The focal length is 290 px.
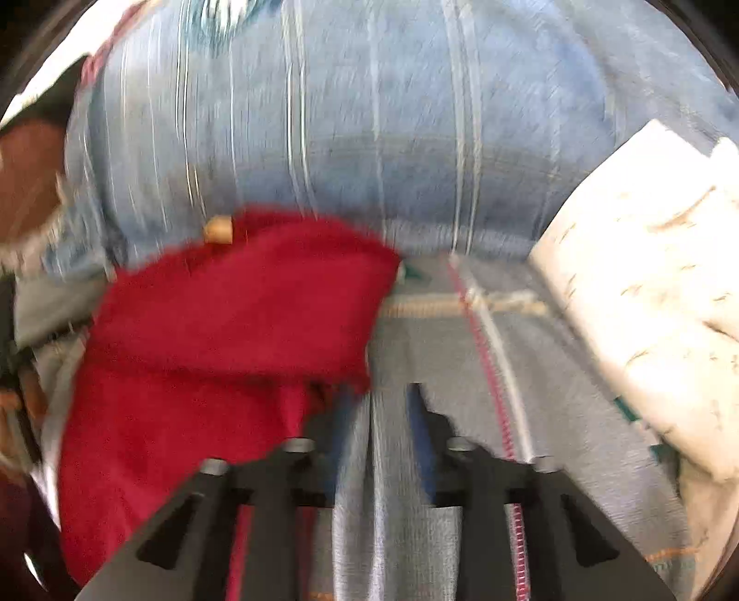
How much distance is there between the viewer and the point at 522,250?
0.25 m

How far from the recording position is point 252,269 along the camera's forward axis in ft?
0.77

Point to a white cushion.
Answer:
(656, 287)

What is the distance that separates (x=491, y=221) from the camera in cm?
24.4

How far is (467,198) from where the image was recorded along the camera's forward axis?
236 mm

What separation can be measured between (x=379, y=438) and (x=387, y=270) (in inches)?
5.15

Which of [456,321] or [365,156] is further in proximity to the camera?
[365,156]

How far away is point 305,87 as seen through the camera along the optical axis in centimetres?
20.8

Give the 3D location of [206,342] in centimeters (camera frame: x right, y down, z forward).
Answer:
(-12.7, 3.1, 19.5)

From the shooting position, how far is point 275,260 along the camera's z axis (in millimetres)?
234

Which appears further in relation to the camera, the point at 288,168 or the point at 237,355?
the point at 288,168

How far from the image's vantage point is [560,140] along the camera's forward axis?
0.568 feet

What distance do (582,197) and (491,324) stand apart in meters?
0.14

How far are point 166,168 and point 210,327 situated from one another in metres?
0.25

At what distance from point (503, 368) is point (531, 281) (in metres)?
0.09

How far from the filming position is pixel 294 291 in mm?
209

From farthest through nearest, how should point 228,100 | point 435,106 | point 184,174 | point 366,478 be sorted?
point 184,174 → point 228,100 → point 435,106 → point 366,478

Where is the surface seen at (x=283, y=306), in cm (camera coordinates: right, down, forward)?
(-6.3, 0.4, 20.1)
